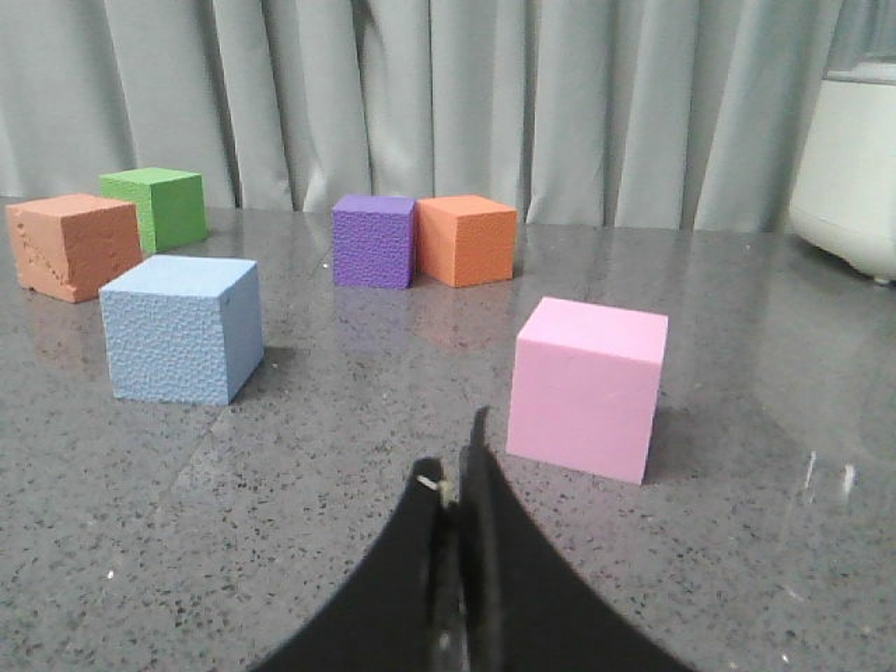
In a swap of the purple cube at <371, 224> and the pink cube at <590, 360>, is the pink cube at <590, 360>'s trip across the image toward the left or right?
Left
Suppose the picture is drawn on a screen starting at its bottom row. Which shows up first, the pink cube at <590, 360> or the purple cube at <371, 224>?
The pink cube
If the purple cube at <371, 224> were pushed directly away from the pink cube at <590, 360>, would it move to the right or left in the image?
Left
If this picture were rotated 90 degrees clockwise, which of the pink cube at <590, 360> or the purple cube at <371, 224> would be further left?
The pink cube
